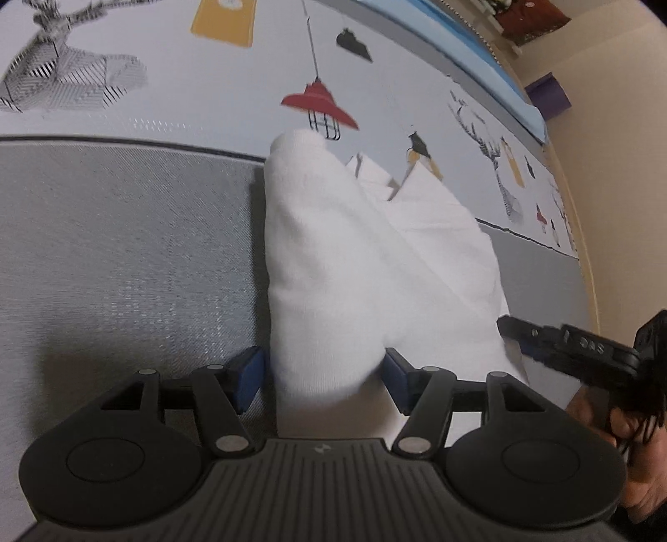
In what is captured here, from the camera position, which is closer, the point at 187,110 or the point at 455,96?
the point at 187,110

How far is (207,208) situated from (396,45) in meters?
0.443

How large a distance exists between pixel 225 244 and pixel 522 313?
40.9cm

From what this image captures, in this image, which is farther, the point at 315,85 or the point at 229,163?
the point at 315,85

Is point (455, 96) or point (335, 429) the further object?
point (455, 96)

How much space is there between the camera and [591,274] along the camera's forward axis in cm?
83.8

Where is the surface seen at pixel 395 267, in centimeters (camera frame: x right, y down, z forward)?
(4.0, -0.7, 17.5)

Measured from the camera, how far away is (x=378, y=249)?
0.549 ft

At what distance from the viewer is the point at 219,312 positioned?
0.155m

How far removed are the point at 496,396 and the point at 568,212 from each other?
3.910 ft

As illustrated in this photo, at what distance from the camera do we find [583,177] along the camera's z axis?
41.46 inches

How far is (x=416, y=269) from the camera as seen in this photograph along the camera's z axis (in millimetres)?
184

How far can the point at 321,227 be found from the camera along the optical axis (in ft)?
0.481

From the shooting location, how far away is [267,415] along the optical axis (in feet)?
0.499

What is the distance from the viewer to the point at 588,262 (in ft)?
2.731

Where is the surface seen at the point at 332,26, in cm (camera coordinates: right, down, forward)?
(0.8, -32.5, 29.8)

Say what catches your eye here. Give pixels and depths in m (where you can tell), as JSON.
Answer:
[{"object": "white printed band", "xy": [167, 84]}, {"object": "bedsheet", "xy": [125, 259], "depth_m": 0.132}, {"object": "beige wall", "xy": [617, 125]}, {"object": "folded white garment", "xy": [359, 267], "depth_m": 0.153}]

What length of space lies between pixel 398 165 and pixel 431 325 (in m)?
0.169
